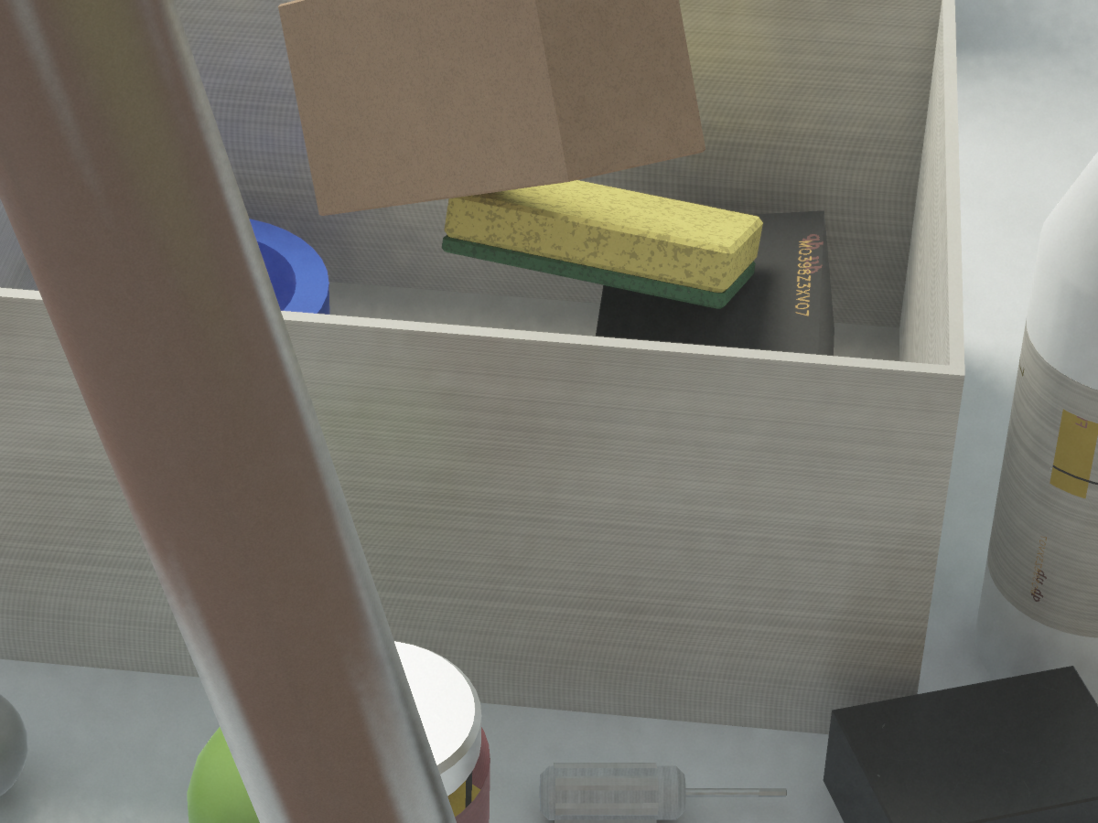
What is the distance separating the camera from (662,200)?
1.104 m

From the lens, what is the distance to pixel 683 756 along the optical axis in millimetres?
995

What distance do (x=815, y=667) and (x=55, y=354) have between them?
0.293m

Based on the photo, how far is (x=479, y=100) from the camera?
38.04 inches

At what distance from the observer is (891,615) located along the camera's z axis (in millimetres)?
966

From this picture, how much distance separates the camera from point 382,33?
100.0 centimetres

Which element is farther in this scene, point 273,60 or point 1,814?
point 273,60

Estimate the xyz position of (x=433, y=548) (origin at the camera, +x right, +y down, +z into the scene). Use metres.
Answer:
(-0.041, 0.049, 0.969)

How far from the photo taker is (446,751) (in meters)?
0.794

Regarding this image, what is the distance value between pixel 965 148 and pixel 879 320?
0.162 m

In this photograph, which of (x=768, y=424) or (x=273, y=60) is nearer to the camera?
(x=768, y=424)

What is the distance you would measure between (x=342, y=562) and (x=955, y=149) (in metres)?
0.452

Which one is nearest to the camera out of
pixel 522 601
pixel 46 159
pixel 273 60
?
pixel 46 159

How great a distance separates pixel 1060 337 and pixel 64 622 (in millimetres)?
378

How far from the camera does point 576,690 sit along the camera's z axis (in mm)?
1005

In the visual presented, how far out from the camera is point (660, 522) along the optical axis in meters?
0.951

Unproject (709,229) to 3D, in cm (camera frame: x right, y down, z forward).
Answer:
(6.3, -7.1, 106.4)
